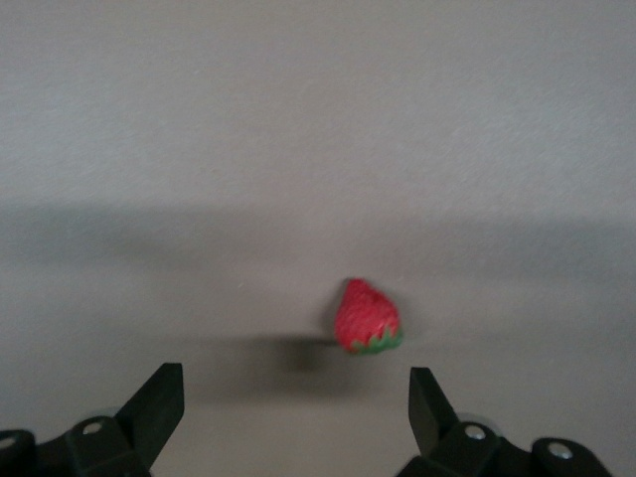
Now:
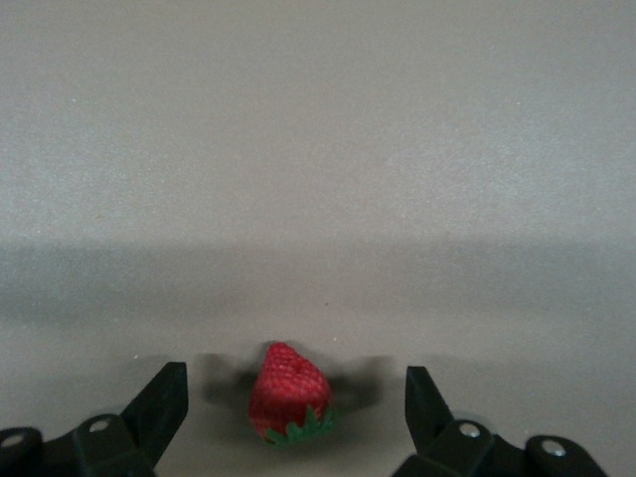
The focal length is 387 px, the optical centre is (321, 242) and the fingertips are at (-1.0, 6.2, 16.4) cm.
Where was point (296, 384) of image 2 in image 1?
[374, 309]
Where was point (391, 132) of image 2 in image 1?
[459, 106]
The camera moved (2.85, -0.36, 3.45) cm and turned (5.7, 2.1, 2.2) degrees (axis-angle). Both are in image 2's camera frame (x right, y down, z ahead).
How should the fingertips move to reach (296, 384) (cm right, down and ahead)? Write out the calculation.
In image 1: (374, 309)
Lens distortion: small
Without the rotation = (374, 309) rotated by (-5.7, -2.1, -2.2) degrees = (364, 347)
Shift in x = 364 - 296 = 68 px
Pixels from centre = 364 - 321 = 43 px
Depth = (focal length * move right - pixels from centre * move ahead) / shift = (387 * 2.85 - 43 * 3.45) / 68 = (1102.95 - 148.35) / 68 = 954.6 / 68 = 14.0 cm
Right of the camera = (x - centre x) * depth / focal length = (296 - 321) * 14.0 / 387 = -0.9 cm
Down from the camera = (y - centre y) * depth / focal length = (384 - 242) * 14.0 / 387 = 5.1 cm
Offset = (right, down, depth) - fingertips = (-0.9, 5.1, 14.0) - (-1.0, 6.2, 16.4) = (0.1, -1.1, -2.4) cm
Between the fingers? maybe
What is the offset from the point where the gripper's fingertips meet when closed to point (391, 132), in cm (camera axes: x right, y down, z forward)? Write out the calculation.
In image 1: (459, 106)
Lens distortion: small
Without the rotation = (459, 106) rotated by (-5.7, -2.1, -2.2) degrees = (435, 145)
Shift in x = 435 - 391 = 44 px
Pixels from centre = 435 - 321 = 114 px
Depth = (focal length * move right - pixels from centre * move ahead) / shift = (387 * 2.85 - 114 * 3.45) / 44 = (1102.95 - 393.3) / 44 = 709.65 / 44 = 16.1 cm
Right of the camera = (x - centre x) * depth / focal length = (391 - 321) * 16.1 / 387 = 2.9 cm
Down from the camera = (y - centre y) * depth / focal length = (132 - 242) * 16.1 / 387 = -4.6 cm
Offset = (right, down, depth) - fingertips = (2.9, -4.6, 16.1) - (-1.0, 6.2, 16.4) = (3.9, -10.8, -0.3) cm
Between the fingers? no
